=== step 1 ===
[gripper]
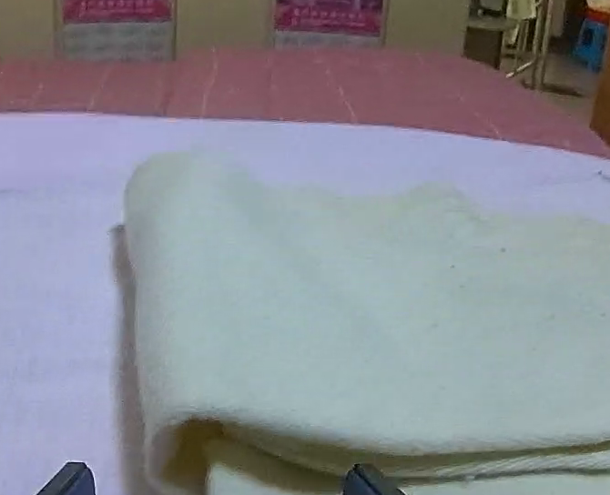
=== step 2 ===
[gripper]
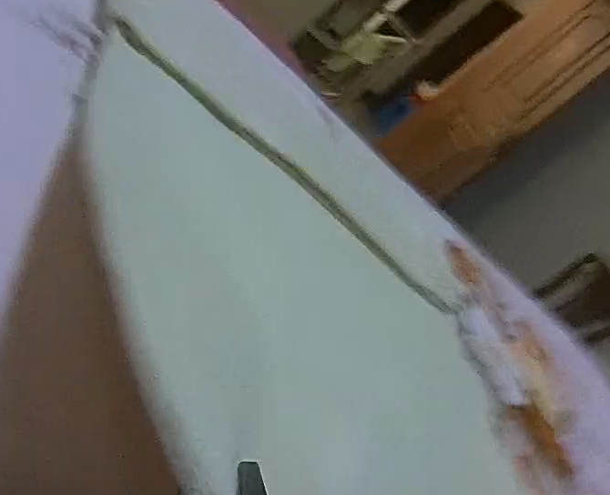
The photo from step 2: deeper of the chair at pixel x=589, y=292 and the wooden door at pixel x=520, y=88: wooden door
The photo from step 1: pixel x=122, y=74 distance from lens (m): 1.67
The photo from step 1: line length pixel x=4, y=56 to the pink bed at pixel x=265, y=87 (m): 1.27
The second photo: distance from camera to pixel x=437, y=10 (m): 5.09
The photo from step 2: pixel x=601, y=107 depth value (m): 3.10
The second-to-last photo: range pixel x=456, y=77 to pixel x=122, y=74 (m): 0.87
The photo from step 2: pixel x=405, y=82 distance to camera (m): 5.40
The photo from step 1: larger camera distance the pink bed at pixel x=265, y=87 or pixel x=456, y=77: pixel x=456, y=77
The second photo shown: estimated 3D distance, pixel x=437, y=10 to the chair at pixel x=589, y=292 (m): 3.20
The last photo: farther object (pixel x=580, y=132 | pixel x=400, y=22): pixel x=400, y=22
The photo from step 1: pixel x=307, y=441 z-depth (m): 0.15
